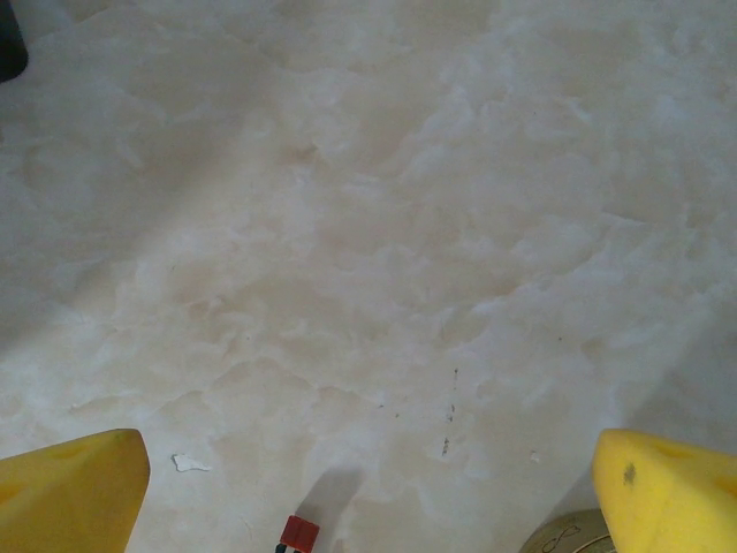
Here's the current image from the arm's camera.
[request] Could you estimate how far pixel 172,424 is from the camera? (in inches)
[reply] That's 8 in.
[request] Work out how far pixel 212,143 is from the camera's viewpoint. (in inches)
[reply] 9 in or so.
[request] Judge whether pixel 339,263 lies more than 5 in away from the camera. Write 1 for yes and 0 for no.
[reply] 1
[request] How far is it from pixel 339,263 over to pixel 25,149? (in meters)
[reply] Best guess: 0.17 m.
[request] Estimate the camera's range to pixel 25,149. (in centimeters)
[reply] It's roughly 22 cm from the lens.
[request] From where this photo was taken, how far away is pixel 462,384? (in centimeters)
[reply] About 21 cm from the camera.
